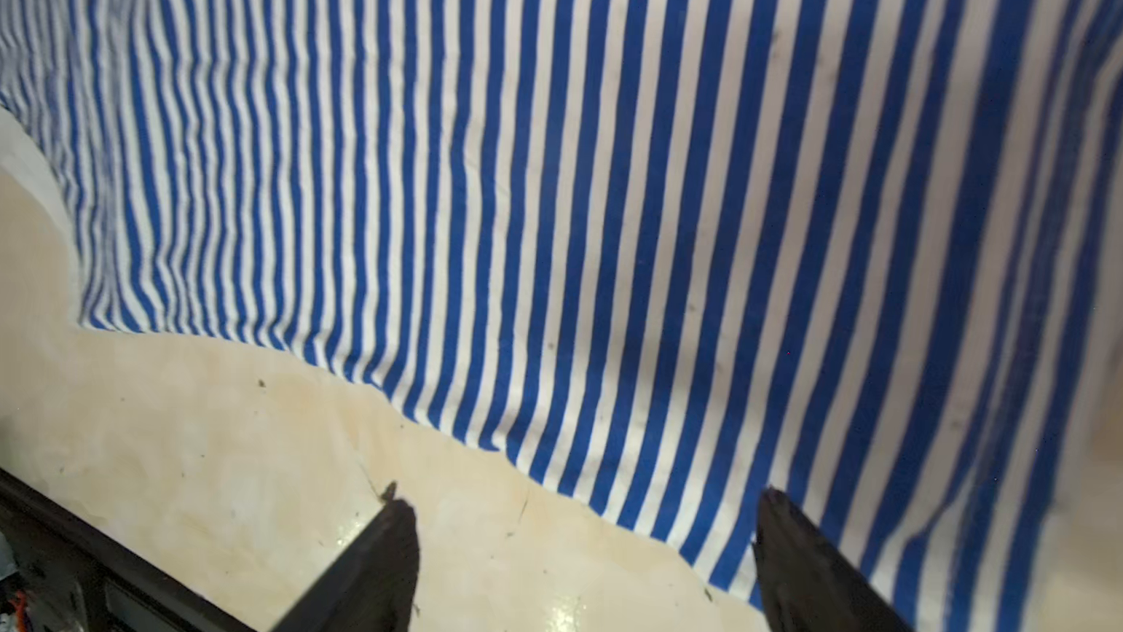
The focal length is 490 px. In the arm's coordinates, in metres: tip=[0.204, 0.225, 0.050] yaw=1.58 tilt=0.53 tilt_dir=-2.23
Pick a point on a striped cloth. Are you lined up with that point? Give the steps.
Striped cloth: pixel (674, 145)
Going straight down, the gripper lands at: (643, 426)
Error right in the image: about 0.007 m
Error up in the image: about 0.069 m
Image right, in the arm's axes = (cos(yaw), sin(yaw)) = (cos(1.58), sin(1.58)) = (-0.009, 1.000)
Image up, in the arm's axes = (-sin(yaw), cos(yaw)) = (-1.000, -0.009)
Move = error right * image right + error up * image up = 0.007 * (-0.009, 1.000) + 0.069 * (-1.000, -0.009) = (-0.069, 0.006) m
Target = tip + move = (0.204, 0.225) + (-0.069, 0.006) = (0.135, 0.231) m
Length of the move = sqrt((-0.069)^2 + 0.006^2) = 0.069 m
Lined up (within 0.02 m)? 0.069 >= 0.02, so no
